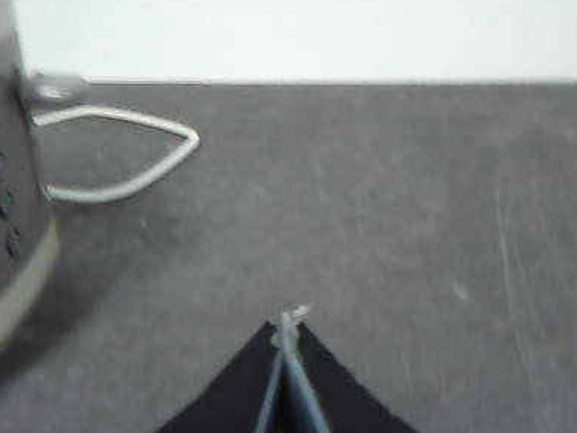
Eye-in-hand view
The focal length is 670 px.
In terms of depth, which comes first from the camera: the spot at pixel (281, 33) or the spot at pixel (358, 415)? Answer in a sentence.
The spot at pixel (358, 415) is nearer the lens.
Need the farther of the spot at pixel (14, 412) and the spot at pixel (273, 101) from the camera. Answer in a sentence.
The spot at pixel (273, 101) is farther.
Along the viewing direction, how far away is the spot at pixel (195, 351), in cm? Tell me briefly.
Around 35.3 cm.
